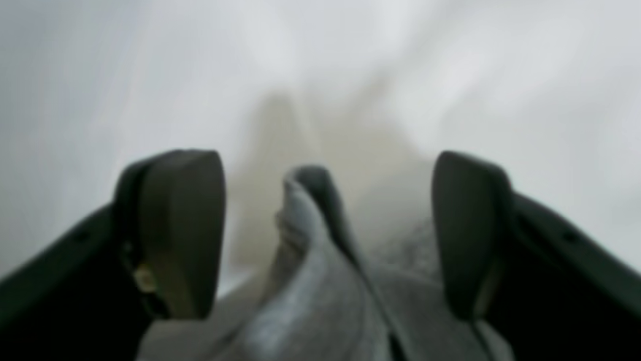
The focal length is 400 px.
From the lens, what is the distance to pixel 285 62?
16.1 cm

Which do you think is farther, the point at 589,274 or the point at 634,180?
the point at 634,180

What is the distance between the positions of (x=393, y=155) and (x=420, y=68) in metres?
0.04

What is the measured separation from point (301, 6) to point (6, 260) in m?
0.15

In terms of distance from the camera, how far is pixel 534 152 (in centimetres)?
16.0

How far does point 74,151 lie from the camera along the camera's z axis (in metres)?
0.16

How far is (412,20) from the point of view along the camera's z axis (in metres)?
0.16

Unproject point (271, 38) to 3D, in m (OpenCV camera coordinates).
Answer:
(-0.019, -0.056, 0.162)

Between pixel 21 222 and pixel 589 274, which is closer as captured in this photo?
pixel 589 274

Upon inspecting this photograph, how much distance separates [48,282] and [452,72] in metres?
0.15

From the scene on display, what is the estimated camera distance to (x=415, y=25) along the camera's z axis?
0.537ft

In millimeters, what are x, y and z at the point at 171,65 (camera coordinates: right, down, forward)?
(-58, -45, 160)

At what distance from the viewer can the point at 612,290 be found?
0.06 m

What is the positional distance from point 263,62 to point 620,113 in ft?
0.48

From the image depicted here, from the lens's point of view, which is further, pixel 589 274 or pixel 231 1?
pixel 231 1

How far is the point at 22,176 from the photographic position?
156mm

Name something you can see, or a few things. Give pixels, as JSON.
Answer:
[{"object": "grey t-shirt", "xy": [309, 316]}]

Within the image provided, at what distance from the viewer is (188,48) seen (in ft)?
0.53
